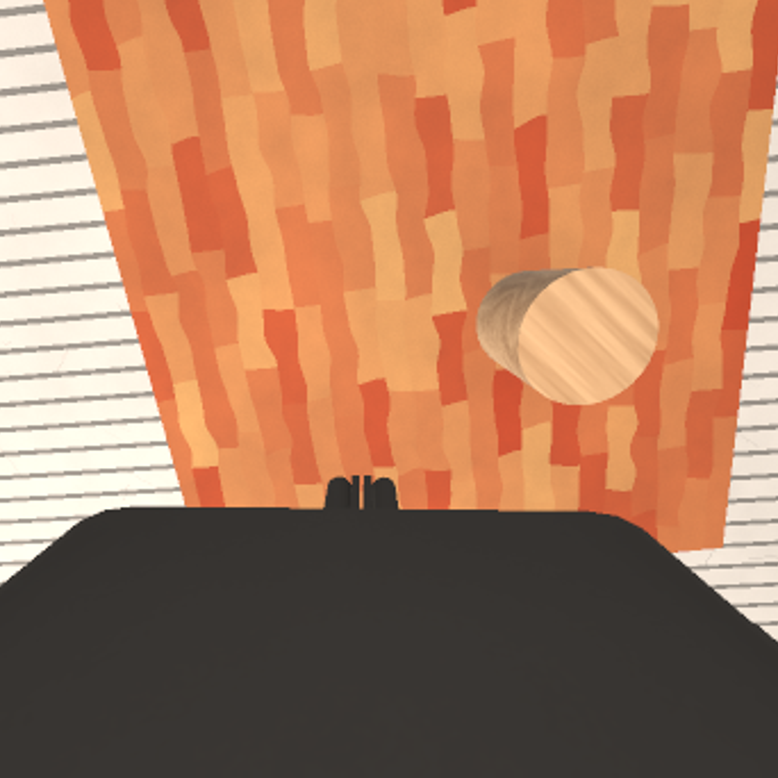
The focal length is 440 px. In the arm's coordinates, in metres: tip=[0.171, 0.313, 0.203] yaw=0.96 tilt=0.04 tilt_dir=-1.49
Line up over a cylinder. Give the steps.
Cylinder: pixel (569, 330)
Going straight down, the gripper lands at: (368, 395)
Offset right in the picture ≈ 0.070 m
Offset up in the picture ≈ 0.043 m
Picture right, in the arm's axes = (cos(yaw), sin(yaw)) = (cos(0.96), sin(0.96)) = (0.574, 0.819)
Picture up, in the arm's axes = (-sin(yaw), cos(yaw)) = (-0.819, 0.574)
Move = offset right × picture right + offset up × picture up = 0.070 × (0.574, 0.819) + 0.043 × (-0.819, 0.574) = (0.005, 0.082) m
Target = tip + move = (0.171, 0.313) + (0.005, 0.082) = (0.176, 0.395) m
Distance to move = √(0.005² + 0.082²) = 0.082 m
Lined up before moving (within 0.02 m)? 0.082 ≥ 0.02, so no
